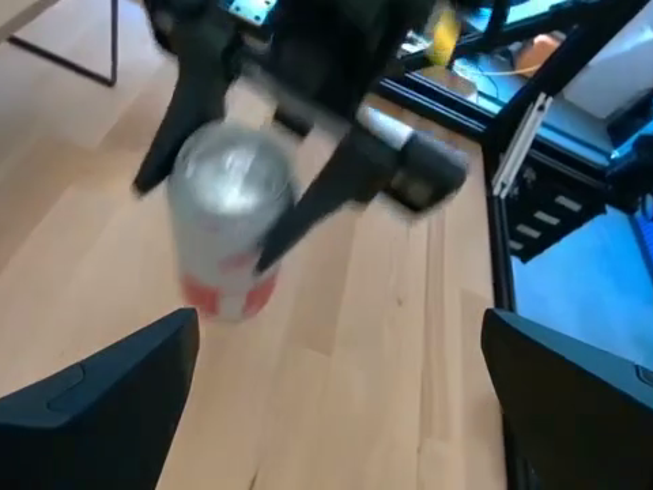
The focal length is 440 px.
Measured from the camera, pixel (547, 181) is 75 centimeters away.
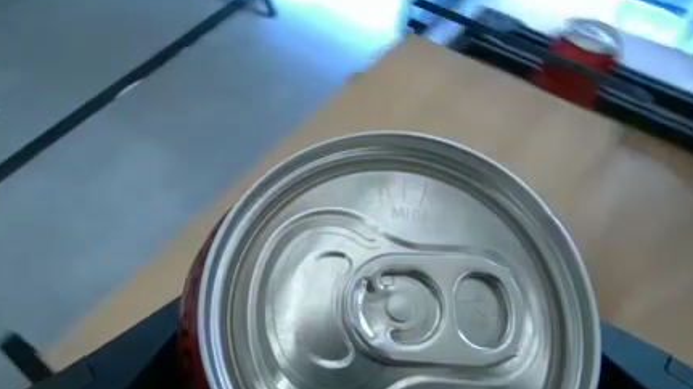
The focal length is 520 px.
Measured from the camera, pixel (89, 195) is 152 centimeters away.
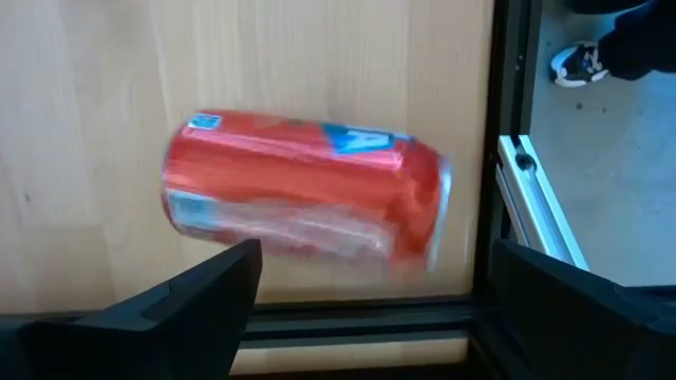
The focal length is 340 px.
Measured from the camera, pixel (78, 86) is 19 centimeters away.
